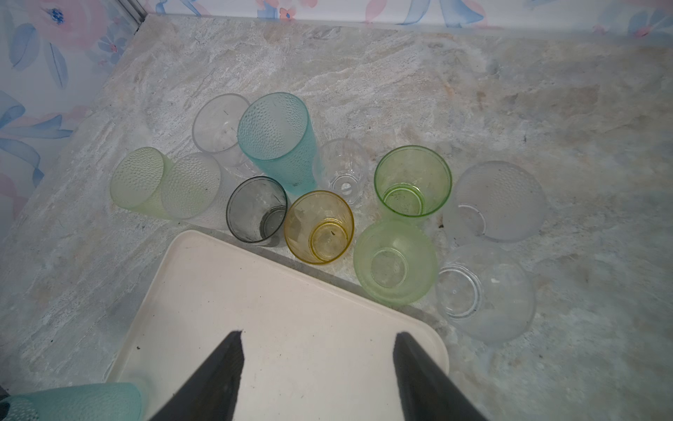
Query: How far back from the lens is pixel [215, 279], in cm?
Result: 32.9 centimetres.
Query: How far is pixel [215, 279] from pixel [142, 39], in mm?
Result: 576 millimetres.
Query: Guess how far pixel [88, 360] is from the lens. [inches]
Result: 13.2 inches.
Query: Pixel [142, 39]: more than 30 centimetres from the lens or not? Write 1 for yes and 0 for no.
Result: 1
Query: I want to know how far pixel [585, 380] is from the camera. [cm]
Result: 22.5 centimetres.
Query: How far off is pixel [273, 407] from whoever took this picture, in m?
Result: 0.269 metres.
